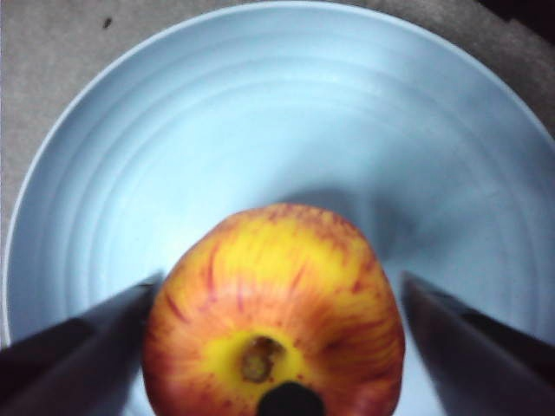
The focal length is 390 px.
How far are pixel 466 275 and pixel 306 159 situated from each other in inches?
2.85

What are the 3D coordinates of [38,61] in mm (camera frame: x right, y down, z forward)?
(-106, -63, 169)

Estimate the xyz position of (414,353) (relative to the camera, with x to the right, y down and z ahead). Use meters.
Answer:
(0.049, 0.055, 0.147)

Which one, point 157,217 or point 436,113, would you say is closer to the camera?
point 436,113

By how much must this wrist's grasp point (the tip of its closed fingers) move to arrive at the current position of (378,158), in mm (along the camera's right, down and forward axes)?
(35, -44, 12)

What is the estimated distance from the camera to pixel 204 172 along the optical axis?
157mm

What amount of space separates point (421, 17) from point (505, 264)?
95mm

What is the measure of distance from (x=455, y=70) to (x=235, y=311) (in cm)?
10.0

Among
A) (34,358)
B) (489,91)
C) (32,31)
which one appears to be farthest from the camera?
(32,31)

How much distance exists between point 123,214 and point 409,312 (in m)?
0.114

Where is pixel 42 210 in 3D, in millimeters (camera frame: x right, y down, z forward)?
(-93, 1, 151)

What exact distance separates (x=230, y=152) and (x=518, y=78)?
11.1 centimetres

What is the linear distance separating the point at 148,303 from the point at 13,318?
0.236 feet

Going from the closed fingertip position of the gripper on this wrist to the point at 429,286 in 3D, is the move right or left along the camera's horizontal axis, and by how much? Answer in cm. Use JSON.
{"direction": "right", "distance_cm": 4.5}

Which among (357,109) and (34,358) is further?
(357,109)

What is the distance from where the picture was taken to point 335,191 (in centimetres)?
15.0

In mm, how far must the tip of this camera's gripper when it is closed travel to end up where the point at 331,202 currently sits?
37

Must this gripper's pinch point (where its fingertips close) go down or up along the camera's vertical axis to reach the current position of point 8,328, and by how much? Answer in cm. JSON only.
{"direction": "down", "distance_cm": 2.0}

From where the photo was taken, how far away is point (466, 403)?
98mm

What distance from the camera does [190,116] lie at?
153 mm

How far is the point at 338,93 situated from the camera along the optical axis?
0.143 m

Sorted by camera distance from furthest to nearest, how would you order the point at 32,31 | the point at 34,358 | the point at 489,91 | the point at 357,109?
the point at 32,31 → the point at 357,109 → the point at 489,91 → the point at 34,358

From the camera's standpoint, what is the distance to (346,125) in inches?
5.73

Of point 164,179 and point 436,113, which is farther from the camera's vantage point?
point 164,179

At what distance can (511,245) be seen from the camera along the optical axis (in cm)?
13.5

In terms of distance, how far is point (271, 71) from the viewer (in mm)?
144

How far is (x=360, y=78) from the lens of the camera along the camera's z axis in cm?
13.8
